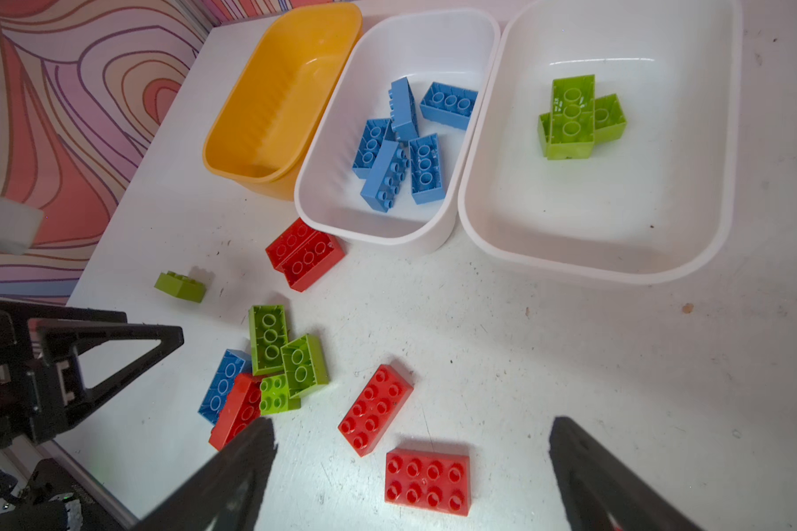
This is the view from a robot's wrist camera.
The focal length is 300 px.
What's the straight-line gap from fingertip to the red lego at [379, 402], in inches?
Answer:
Looks like 6.5 in.
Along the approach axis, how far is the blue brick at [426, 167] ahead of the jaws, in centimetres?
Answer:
The blue brick at [426, 167] is 25.8 cm ahead.
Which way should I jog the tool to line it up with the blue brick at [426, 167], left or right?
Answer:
Right.
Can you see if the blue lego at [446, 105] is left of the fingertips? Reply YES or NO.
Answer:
NO.
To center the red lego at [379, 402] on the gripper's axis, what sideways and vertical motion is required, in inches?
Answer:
Shift 0.9 in left and 4.8 in down.
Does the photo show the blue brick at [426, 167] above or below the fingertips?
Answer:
In the photo, the blue brick at [426, 167] is above the fingertips.
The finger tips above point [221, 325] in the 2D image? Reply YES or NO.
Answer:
NO.
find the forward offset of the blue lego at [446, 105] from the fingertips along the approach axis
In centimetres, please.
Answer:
Roughly 29.1 cm.
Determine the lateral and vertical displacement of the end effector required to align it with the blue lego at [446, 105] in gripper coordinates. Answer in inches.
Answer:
It's 1.7 in right and 3.3 in up.
